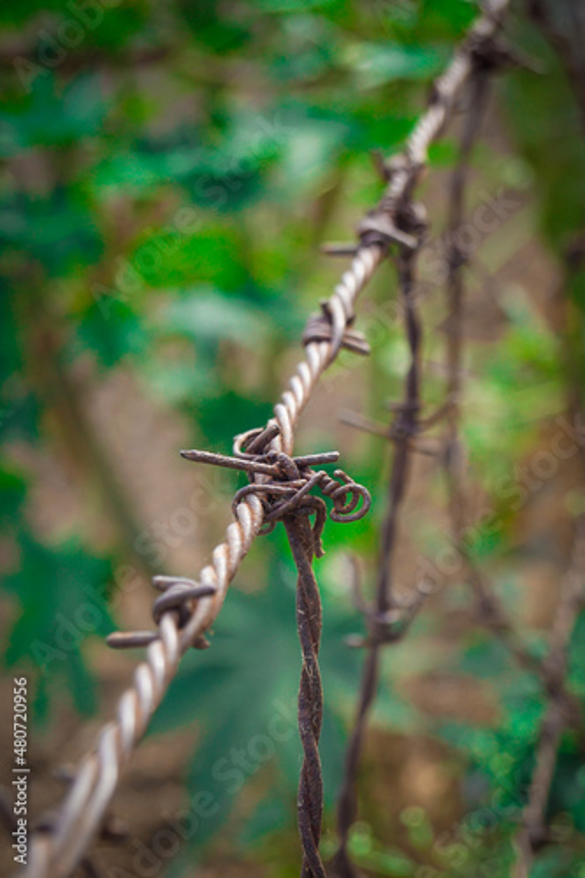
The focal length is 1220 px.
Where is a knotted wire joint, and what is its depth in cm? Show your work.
Position in the image: (167, 603)
Edges: (115, 648), (213, 585)
Span in the image = √((213 - 115)² + (648 - 585)²) = 117 px
Physical span ≈ 2.7 cm
Distance = focal length · physical span / span in the image = 1220 · 2.7 / 117 = 28.2 cm
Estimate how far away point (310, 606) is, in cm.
33.5
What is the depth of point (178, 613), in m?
0.283
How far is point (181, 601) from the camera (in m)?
0.282
